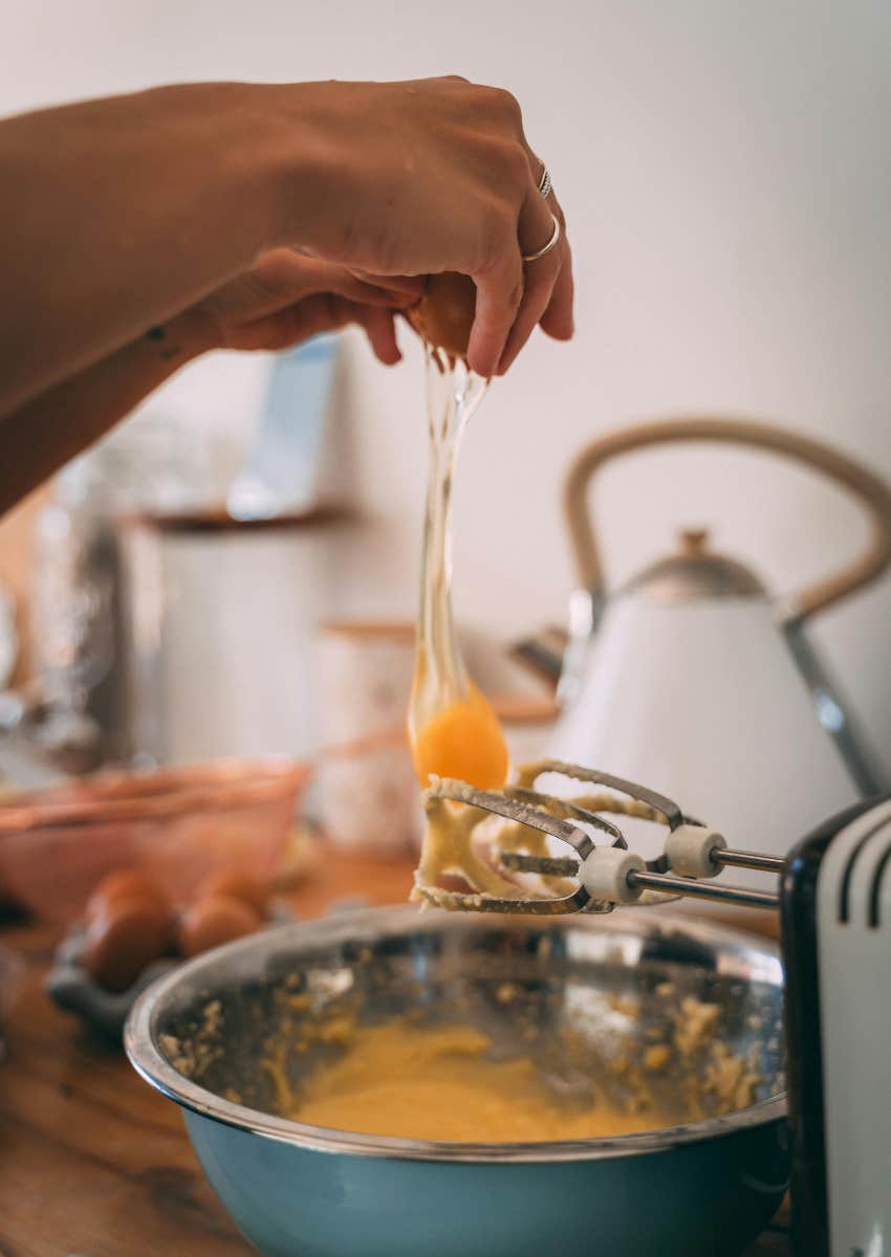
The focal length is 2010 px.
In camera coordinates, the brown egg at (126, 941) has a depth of 105.0cm.
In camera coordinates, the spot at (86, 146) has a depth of 68.7cm.
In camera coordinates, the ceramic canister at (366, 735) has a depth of 143.6cm.
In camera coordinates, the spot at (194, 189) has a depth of 70.4cm.
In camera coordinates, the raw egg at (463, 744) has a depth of 86.3cm.
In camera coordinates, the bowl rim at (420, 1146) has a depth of 72.3cm.
